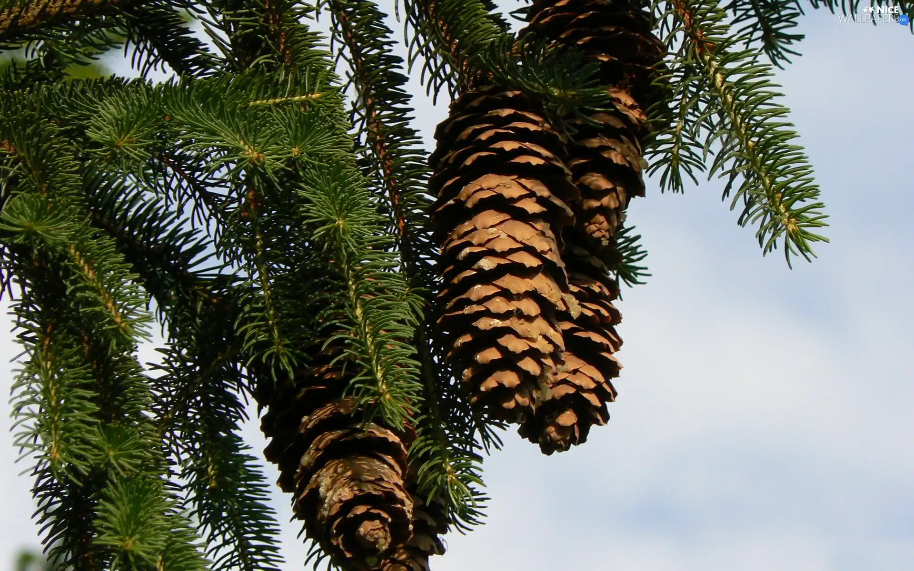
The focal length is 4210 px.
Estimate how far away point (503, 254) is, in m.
1.493
